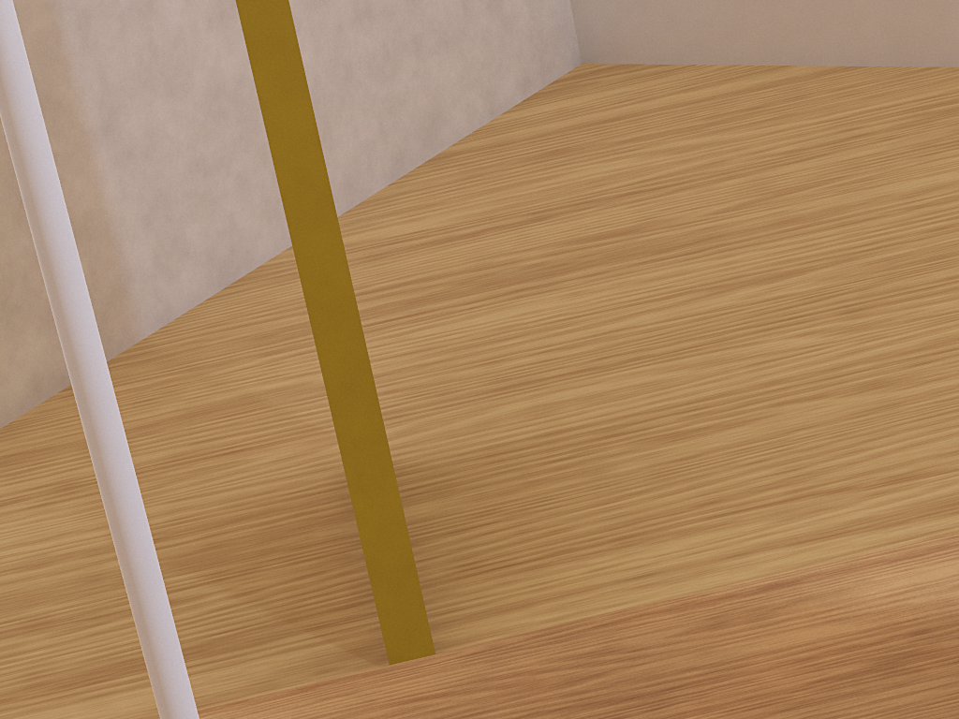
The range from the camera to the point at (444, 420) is 3.55 metres.
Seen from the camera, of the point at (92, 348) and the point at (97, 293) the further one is the point at (97, 293).
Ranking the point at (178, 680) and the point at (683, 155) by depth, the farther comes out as the point at (683, 155).
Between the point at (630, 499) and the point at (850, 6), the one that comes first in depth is the point at (630, 499).
